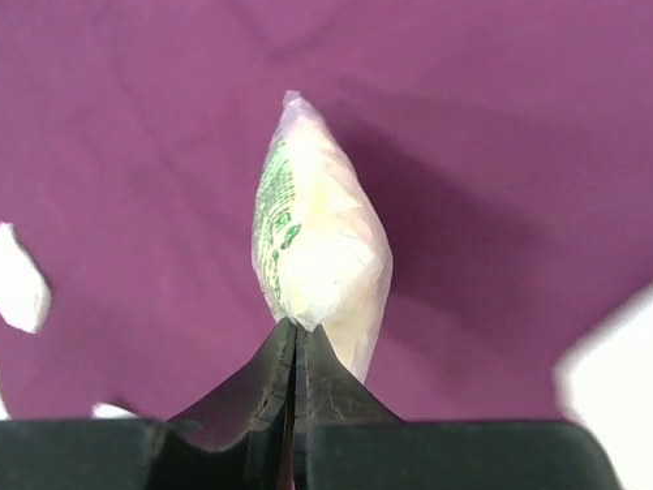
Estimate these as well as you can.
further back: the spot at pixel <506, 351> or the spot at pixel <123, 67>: the spot at pixel <123, 67>
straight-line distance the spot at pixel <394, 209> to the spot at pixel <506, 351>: 73 millimeters
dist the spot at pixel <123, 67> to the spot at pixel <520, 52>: 215 millimeters
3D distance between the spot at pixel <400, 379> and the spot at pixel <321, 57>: 146 millimeters
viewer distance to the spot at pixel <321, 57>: 223 millimeters
